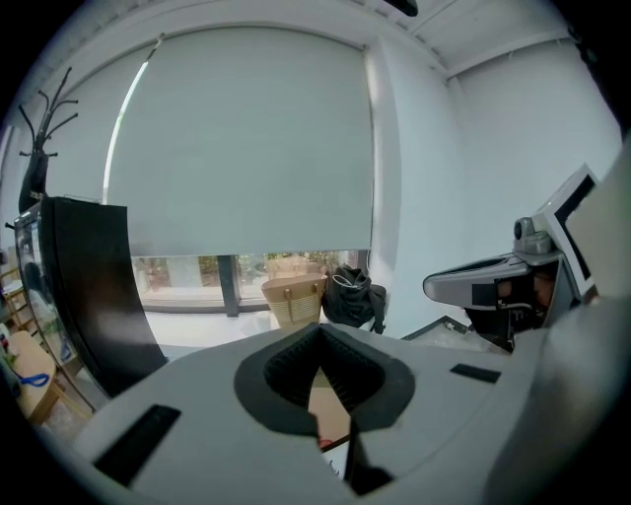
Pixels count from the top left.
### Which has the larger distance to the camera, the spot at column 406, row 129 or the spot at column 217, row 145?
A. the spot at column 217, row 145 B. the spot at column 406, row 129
B

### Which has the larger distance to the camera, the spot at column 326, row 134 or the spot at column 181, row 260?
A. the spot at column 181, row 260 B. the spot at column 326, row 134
A

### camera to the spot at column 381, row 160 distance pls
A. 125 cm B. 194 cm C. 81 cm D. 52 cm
C

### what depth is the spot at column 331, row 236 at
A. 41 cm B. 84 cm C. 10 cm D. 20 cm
B

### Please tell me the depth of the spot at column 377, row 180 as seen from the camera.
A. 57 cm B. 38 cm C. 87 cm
C

